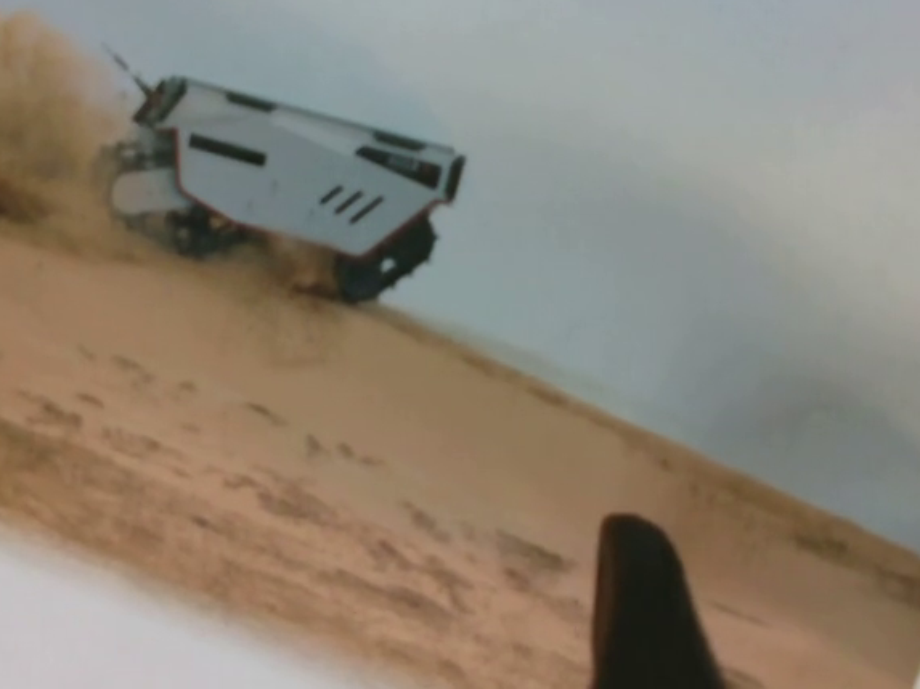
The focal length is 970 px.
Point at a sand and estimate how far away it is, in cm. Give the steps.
Pixel: (320, 471)
Endpoints: (310, 641), (436, 335)
Apparent span = √((436 − 310)² + (641 − 335)²) = 331 px
Actual span ≈ 5.1 cm
Distance from the camera = focal length × actual span / apparent span = 970 × 5.1 / 331 = 14.9 cm
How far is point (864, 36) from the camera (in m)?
0.13
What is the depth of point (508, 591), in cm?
14.1
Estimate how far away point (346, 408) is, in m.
0.15
